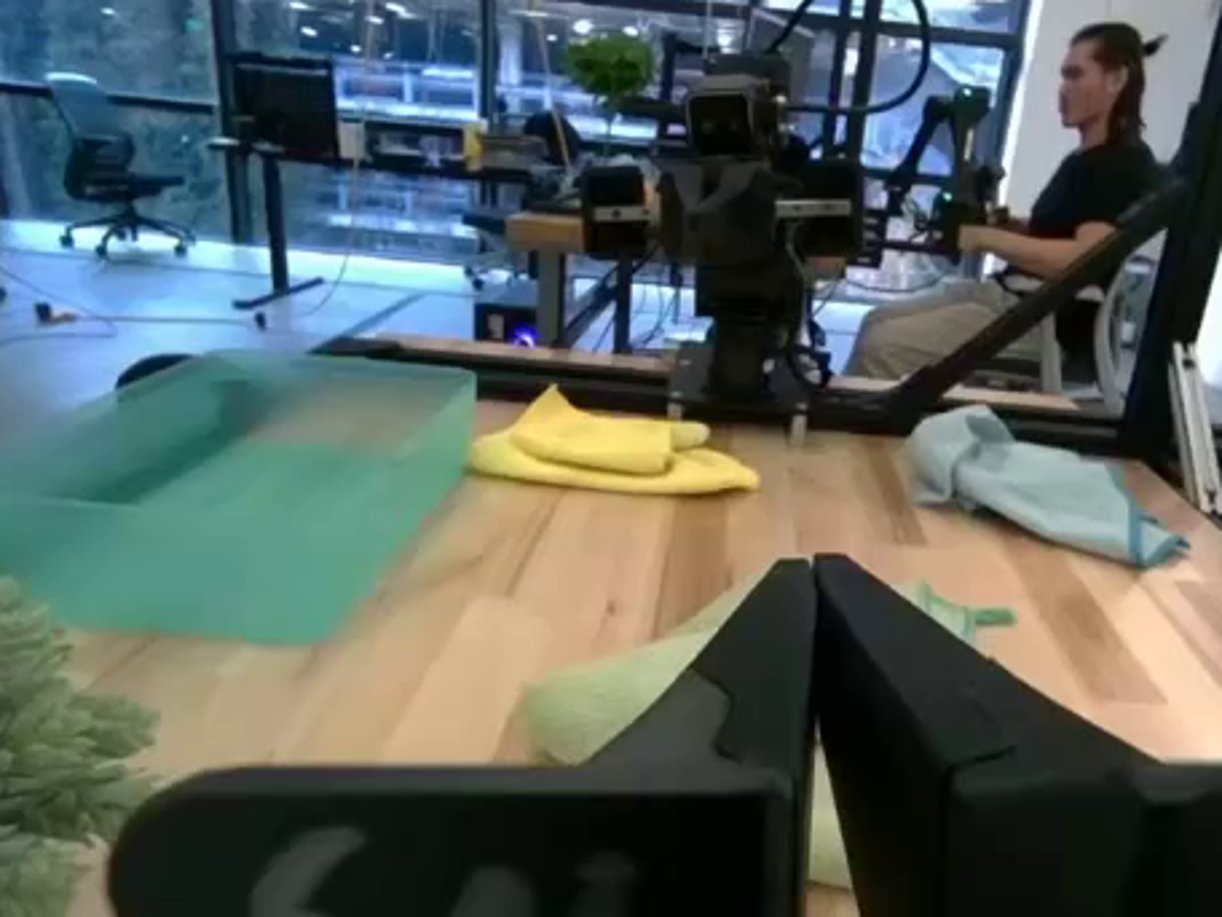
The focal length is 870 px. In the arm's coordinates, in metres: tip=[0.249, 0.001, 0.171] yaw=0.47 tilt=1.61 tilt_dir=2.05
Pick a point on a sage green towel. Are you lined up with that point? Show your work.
Sage green towel: at (585, 703)
Spot straight below the gripper: below the image
Error right in the image: about -0.054 m
Error up in the image: about 0.214 m
Image right, in the arm's axes = (cos(yaw), sin(yaw)) = (cos(0.47), sin(0.47)) = (0.892, 0.453)
Image up, in the arm's axes = (-sin(yaw), cos(yaw)) = (-0.453, 0.892)
Move = error right * image right + error up * image up = -0.054 * (0.892, 0.453) + 0.214 * (-0.453, 0.892) = (-0.145, 0.166) m
Target = tip + move = (0.249, 0.001) + (-0.145, 0.166) = (0.104, 0.167) m
Length of the move = sqrt((-0.145)^2 + 0.166^2) = 0.220 m
Lined up (within 0.02 m)? 0.220 >= 0.02, so no
